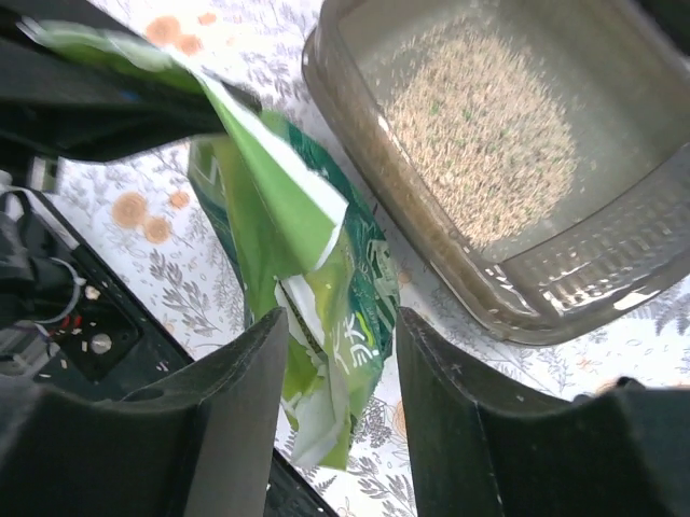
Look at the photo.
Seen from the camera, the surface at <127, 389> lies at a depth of 41.0 cm.
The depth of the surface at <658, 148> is 38.3 cm.
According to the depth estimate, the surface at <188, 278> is 42.5 cm from the camera.
